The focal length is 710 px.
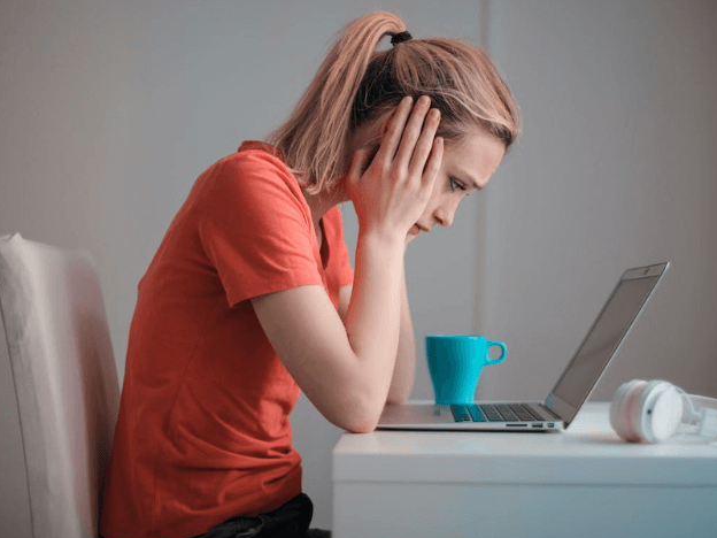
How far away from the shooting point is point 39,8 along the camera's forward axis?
194 centimetres

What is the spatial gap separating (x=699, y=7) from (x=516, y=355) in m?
1.05

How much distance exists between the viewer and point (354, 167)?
996mm

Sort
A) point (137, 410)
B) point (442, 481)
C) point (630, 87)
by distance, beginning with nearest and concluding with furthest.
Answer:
point (442, 481), point (137, 410), point (630, 87)

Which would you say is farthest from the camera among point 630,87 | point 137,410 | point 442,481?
point 630,87

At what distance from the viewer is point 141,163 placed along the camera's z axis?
195cm

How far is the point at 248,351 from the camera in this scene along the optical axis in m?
0.88

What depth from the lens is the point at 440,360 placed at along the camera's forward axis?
1043mm

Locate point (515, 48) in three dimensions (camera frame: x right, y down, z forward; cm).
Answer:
(43, -61, 193)

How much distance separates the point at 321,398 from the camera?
0.79m

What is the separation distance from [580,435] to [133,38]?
1669 millimetres

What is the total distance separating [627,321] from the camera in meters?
0.84

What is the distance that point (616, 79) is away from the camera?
1.89m

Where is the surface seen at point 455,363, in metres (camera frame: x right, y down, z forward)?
(0.14, 0.14, 1.04)

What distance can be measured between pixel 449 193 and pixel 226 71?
1.15m

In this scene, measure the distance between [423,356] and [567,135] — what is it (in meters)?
0.72

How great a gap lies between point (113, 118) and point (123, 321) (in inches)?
21.7

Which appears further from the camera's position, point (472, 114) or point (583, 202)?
point (583, 202)

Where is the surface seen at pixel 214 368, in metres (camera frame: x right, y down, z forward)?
(-0.18, 0.12, 0.87)

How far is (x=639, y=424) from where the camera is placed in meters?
0.69

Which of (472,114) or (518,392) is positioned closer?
(472,114)

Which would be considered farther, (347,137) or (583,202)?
(583,202)

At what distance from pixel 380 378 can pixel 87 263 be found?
1.54ft
